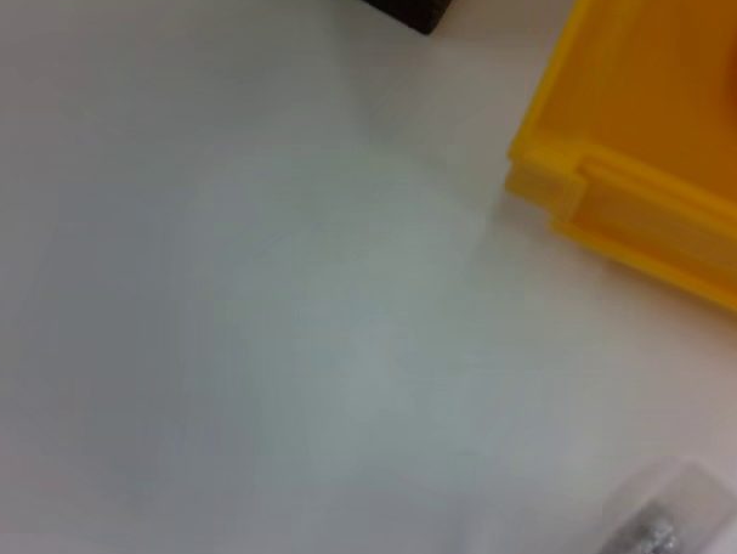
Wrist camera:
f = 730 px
Q: From the camera, how far is the spot at (x=287, y=220) in millimeters?
A: 209 millimetres.
Q: From the camera, how far is the spot at (x=220, y=129) in millimeters?
A: 216 millimetres.
Q: From the camera, how far is the spot at (x=239, y=489) in millimeters?
A: 193 millimetres.
Q: From the camera, how far is the spot at (x=593, y=491) in millimeters?
A: 192 millimetres.
Q: From the camera, how far is the spot at (x=546, y=253) in millimeters?
A: 206 millimetres.
